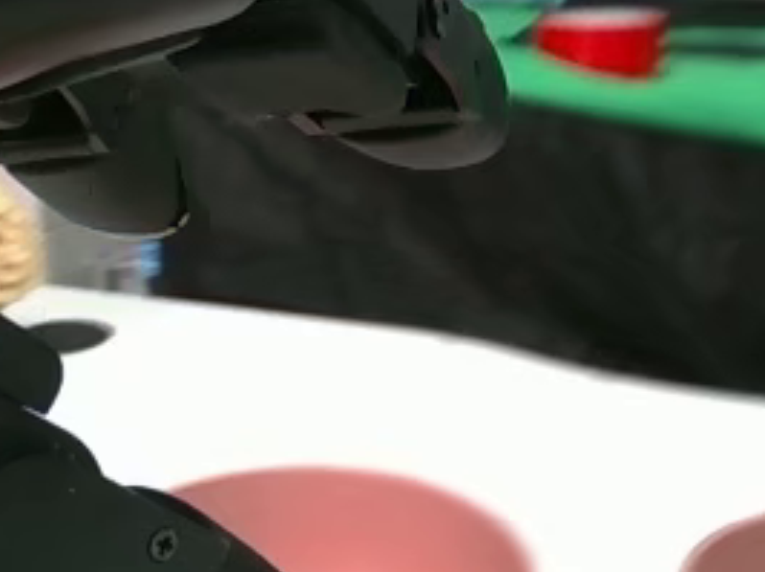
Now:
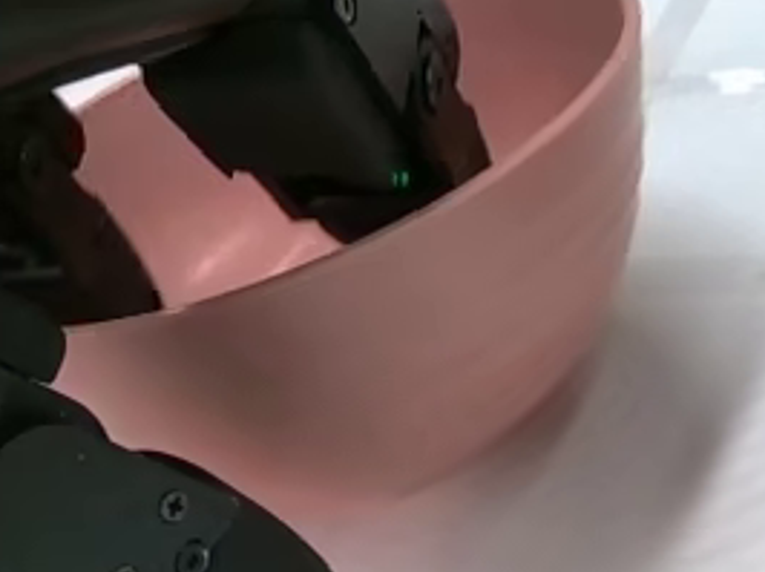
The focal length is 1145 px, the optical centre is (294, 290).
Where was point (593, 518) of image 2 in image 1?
out of view
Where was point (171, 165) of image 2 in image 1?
hidden
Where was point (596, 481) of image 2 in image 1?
out of view
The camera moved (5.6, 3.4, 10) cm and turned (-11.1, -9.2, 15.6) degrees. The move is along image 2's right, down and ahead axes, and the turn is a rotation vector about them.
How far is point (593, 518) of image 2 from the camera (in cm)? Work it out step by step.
Same point in image 1: out of view, so can't triangulate
Estimated depth ~ 15.8 cm
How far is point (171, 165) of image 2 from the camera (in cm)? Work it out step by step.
Same point in image 1: hidden, so can't triangulate
Estimated depth ~ 22.7 cm
